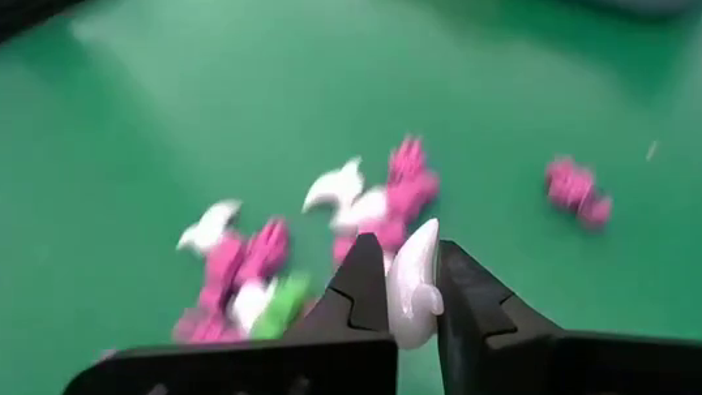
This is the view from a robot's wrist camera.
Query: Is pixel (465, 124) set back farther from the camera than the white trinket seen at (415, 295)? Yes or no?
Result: yes
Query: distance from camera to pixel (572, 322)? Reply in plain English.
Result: It's 16.2 cm away.
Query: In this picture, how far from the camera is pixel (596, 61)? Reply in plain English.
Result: 25.0 cm, roughly.
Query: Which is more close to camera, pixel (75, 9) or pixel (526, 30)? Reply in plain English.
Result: That's pixel (526, 30).
